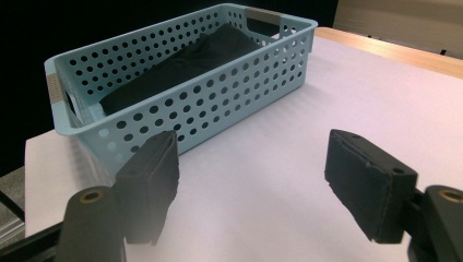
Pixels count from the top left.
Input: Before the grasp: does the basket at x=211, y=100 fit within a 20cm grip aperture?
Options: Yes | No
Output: No
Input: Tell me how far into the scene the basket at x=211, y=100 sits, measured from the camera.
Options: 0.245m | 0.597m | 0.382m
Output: 0.245m
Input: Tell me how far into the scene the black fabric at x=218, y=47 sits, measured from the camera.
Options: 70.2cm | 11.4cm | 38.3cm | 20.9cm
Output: 38.3cm
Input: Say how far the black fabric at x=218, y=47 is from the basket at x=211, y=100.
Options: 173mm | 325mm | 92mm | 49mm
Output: 173mm
